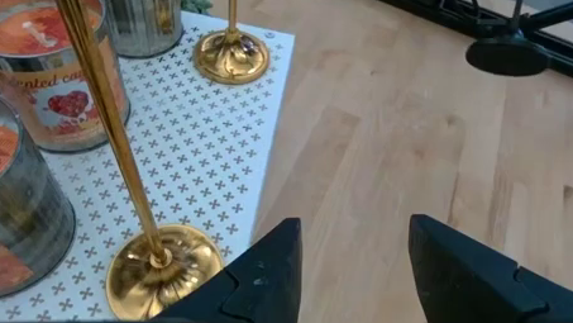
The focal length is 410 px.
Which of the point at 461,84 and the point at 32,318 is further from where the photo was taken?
the point at 461,84

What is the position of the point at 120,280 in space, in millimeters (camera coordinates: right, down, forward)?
(-95, 69, 243)

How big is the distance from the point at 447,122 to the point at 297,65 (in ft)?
0.740

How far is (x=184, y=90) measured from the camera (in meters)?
0.344

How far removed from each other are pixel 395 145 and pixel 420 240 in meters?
0.442

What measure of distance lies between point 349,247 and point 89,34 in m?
0.366

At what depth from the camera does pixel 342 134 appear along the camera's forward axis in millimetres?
519

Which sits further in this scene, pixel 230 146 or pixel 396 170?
pixel 396 170

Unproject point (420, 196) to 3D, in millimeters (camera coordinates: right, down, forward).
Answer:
(161, 42, 481)

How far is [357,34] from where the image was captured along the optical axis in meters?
0.642

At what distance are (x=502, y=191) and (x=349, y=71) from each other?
26.4 centimetres

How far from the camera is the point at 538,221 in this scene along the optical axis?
1.584 feet

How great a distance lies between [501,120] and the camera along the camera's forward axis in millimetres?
577

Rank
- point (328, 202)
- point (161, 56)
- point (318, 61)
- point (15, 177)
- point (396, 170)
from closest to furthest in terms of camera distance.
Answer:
point (15, 177) → point (161, 56) → point (328, 202) → point (396, 170) → point (318, 61)

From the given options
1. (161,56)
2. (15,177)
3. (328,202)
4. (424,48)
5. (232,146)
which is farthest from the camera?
(424,48)

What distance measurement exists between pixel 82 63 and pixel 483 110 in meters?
0.586

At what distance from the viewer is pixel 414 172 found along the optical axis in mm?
500

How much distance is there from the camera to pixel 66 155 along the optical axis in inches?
11.59

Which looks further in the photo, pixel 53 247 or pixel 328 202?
pixel 328 202

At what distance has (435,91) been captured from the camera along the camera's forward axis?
593mm

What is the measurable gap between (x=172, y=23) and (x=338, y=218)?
256 millimetres

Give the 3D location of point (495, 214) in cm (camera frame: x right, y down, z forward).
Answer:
(25.4, 6.5, 48.0)

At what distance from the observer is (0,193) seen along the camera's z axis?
18.6cm
